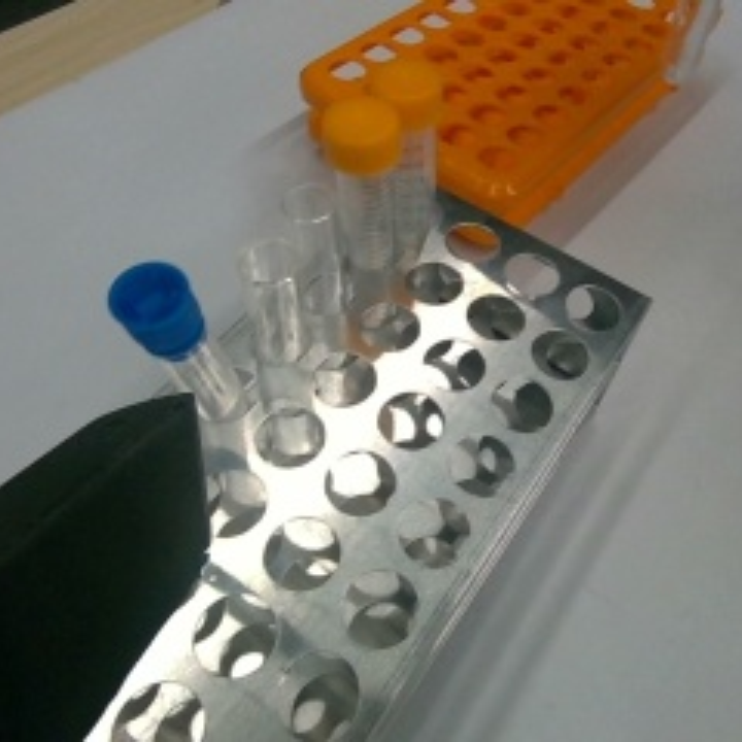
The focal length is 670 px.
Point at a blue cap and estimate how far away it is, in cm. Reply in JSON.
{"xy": [153, 301], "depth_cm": 13.8}
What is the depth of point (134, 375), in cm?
27.1
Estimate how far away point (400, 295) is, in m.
0.21
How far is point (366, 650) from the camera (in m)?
0.15
